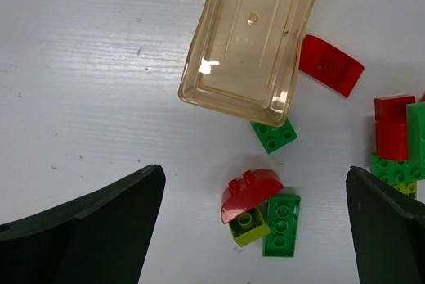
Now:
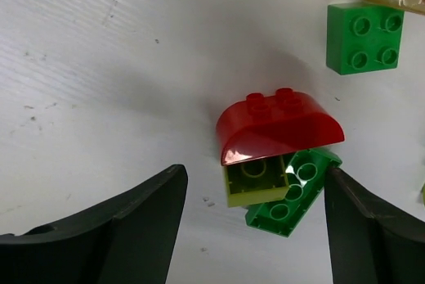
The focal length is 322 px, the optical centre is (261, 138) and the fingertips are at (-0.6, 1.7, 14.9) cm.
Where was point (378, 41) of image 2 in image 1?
[277, 130]
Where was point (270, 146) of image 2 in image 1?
[244, 205]
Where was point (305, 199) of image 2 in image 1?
[292, 228]
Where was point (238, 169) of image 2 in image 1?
[236, 223]
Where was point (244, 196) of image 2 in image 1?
[242, 237]
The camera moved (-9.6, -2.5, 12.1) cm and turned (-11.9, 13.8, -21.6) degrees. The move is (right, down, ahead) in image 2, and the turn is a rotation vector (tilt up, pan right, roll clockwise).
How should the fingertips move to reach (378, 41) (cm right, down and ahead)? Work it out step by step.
Same point in image 1: (277, 130)
Lens distortion: small
With the camera's turn undone = (277, 130) rotated by (11.9, -13.8, 21.6) degrees = (215, 54)
Parallax in x = 215 - 378 = -163 px
Pixels from centre = 215 - 261 = -46 px
Depth = (focal length · move right - pixels from centre · move ahead) / parallax = (322 · (-9.6) - (-46) · 12.1) / (-163) = (-3091.2 - (-556.6)) / (-163) = -2534.6 / (-163) = 15.5 cm
Right of the camera = (x - centre x) · depth / focal length = (378 - 261) · 15.5 / 322 = 5.6 cm
Down from the camera = (y - centre y) · depth / focal length = (41 - 138) · 15.5 / 322 = -4.7 cm
From the fingertips = (right, down, depth) - fingertips = (5.6, -4.7, 15.5) - (-0.6, 1.7, 14.9) = (6.2, -6.4, 0.6) cm
If I closed now, would that point be between the fingertips? no
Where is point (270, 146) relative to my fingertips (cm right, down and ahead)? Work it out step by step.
Same point in image 1: (244, 205)
Lens distortion: small
With the camera's turn undone = (244, 205) rotated by (11.9, -13.8, 21.6) degrees = (154, 114)
Parallax in x = 154 - 270 = -116 px
Pixels from centre = 154 - 261 = -107 px
Depth = (focal length · move right - pixels from centre · move ahead) / parallax = (322 · (-9.6) - (-107) · 12.1) / (-116) = (-3091.2 - (-1294.7)) / (-116) = -1796.5 / (-116) = 15.5 cm
Right of the camera = (x - centre x) · depth / focal length = (270 - 261) · 15.5 / 322 = 0.4 cm
Down from the camera = (y - centre y) · depth / focal length = (146 - 138) · 15.5 / 322 = 0.4 cm
From the fingertips = (right, down, depth) - fingertips = (0.4, 0.4, 15.5) - (-0.6, 1.7, 14.9) = (1.0, -1.3, 0.6) cm
If I closed now, would that point be between the fingertips? maybe
